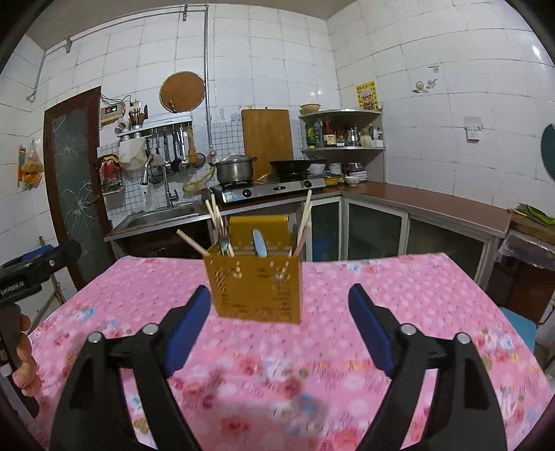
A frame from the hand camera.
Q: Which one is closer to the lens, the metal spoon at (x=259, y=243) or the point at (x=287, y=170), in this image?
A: Closer: the metal spoon at (x=259, y=243)
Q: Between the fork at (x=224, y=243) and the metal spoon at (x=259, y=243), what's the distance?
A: Somewhere around 6.7 centimeters.
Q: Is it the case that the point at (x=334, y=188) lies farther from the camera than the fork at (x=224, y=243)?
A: Yes
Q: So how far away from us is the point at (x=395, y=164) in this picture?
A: It's 153.8 centimeters away.
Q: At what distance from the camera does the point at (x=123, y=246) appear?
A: Around 98.4 centimeters.
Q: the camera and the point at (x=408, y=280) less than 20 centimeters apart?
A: No
